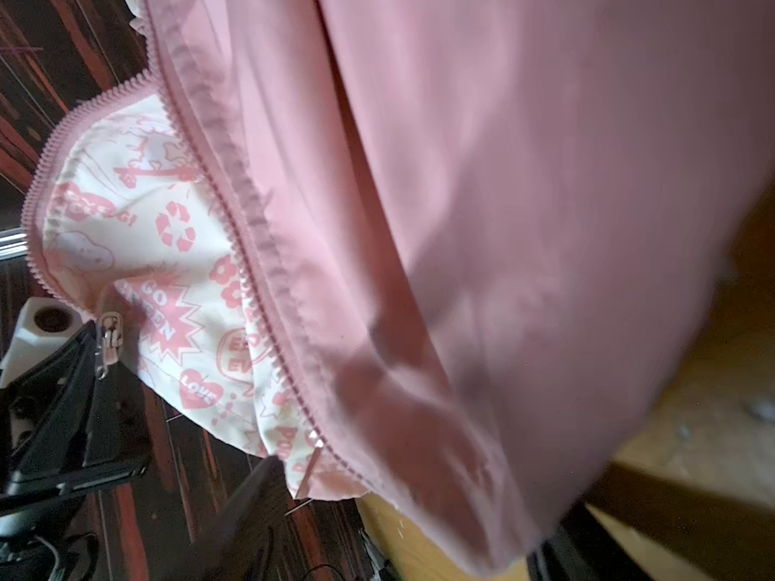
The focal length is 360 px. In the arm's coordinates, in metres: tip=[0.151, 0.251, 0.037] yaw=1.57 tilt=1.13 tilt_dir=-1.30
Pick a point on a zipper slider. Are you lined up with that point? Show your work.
Zipper slider: at (110, 336)
Where the gripper would land if it went straight down: (392, 473)
Gap right in the picture ≈ -0.152 m
Gap up in the picture ≈ -0.061 m, after correcting for the viewing angle (in raw pixels, the point is above the landing spot)
Picture right, in the arm's axes = (cos(yaw), sin(yaw)) = (cos(1.57), sin(1.57)) = (0.001, 1.000)
Picture up, in the arm's axes = (-sin(yaw), cos(yaw)) = (-1.000, 0.001)
Move = gap right × picture right + gap up × picture up = -0.152 × (0.001, 1.000) + (-0.061) × (-1.000, 0.001) = (0.061, -0.152) m
New position = tip + move = (0.151, 0.251) + (0.061, -0.152) = (0.212, 0.099) m
Distance to move = √(0.061² + (-0.152)²) = 0.164 m
Lined up (within 0.02 m)? 0.164 ≥ 0.02, so no
